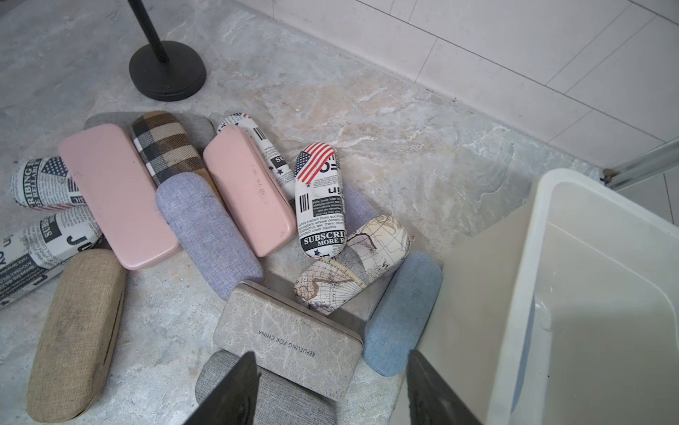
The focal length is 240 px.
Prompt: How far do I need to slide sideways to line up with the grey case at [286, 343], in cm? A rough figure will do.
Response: 5 cm to the left.

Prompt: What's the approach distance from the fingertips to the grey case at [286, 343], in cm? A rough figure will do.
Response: Something like 12 cm.

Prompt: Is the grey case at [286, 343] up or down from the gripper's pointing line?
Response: The gripper should go down.

